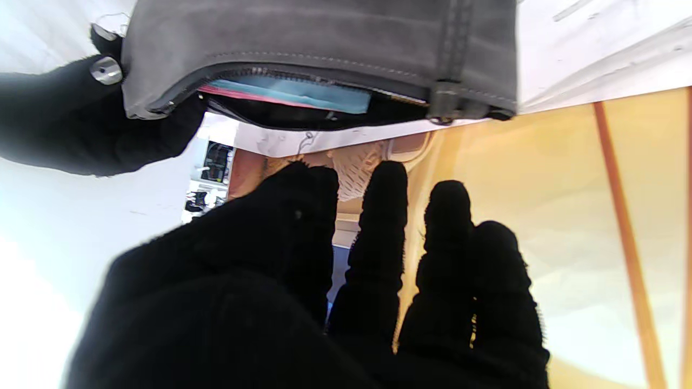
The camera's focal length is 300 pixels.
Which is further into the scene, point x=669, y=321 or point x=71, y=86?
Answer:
Point x=669, y=321 lies farther out.
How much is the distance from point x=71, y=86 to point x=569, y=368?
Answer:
About 524 mm, straight-line.
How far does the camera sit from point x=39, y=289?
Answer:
861 mm.
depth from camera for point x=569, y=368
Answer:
Depth: 334 mm.
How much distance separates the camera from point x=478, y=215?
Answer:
I'd estimate 465 mm.
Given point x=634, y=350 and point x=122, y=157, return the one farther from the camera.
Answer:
Point x=634, y=350 is more distant.
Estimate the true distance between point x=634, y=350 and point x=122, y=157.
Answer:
Just about 503 mm.
